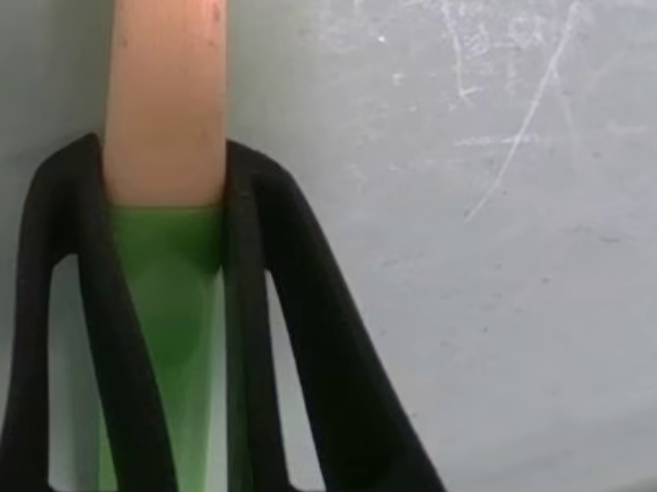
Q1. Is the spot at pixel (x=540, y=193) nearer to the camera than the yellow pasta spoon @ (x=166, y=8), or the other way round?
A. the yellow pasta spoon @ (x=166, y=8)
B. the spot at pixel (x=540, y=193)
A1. A

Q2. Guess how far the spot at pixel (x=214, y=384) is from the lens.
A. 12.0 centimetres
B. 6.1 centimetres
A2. A

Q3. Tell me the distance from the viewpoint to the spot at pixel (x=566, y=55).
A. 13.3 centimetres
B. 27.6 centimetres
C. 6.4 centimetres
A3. A

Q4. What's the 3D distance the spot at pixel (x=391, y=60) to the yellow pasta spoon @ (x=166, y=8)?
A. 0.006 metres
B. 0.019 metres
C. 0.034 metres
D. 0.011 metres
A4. C

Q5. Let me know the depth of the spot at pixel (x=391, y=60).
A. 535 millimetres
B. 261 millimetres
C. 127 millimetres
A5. C

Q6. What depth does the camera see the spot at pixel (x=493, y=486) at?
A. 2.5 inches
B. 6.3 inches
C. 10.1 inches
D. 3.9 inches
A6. B

